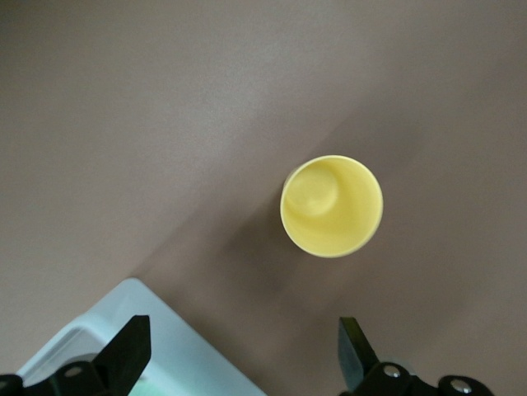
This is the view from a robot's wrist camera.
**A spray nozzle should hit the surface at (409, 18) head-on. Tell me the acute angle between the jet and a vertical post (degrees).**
0°.

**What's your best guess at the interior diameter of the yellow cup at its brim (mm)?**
71mm.

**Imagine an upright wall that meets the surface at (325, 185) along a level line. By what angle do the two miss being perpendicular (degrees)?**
3°.

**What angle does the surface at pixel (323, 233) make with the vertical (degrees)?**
5°.

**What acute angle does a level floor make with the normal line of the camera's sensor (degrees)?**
80°.

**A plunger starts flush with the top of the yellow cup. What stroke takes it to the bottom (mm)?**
84mm.

